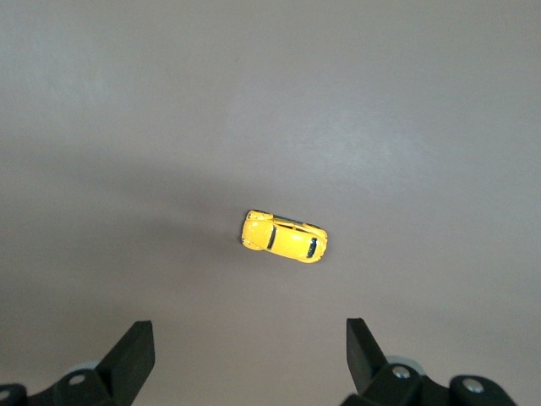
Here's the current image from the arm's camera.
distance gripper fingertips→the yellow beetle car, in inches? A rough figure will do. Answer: 8 in.
